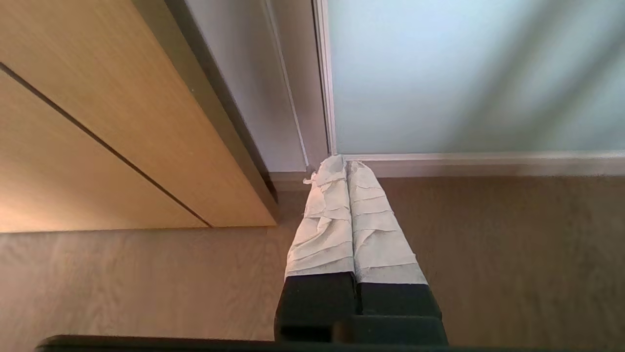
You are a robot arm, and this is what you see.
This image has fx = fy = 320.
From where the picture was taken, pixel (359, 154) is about 700 mm away.
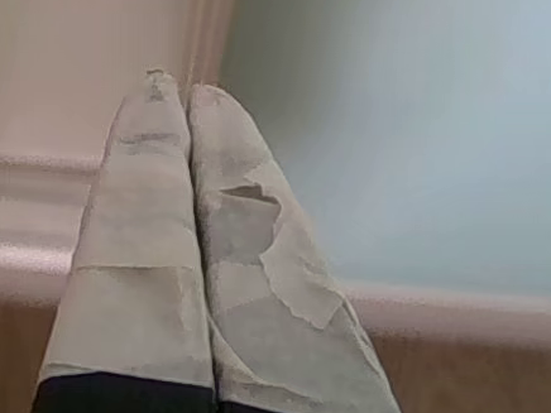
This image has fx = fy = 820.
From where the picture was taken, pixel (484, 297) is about 682 mm away.
